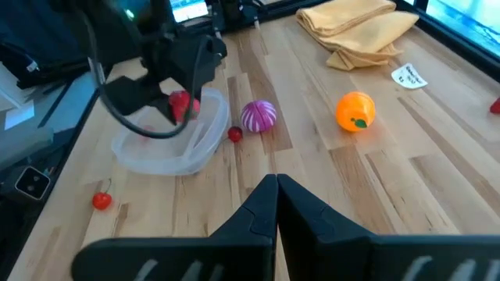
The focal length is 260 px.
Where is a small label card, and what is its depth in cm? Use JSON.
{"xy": [408, 76], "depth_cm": 42.9}
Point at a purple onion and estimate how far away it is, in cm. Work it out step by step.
Position in the image: (258, 115)
Edges: (241, 116), (276, 116)
Span in the image = 276 − 241 = 35 px
True span ≈ 5.6 cm
Distance = focal length × true span / span in the image = 260 × 5.6 / 35 = 41.6 cm
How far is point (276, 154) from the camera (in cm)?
37.4
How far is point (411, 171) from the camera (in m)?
0.314
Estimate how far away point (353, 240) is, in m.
0.042
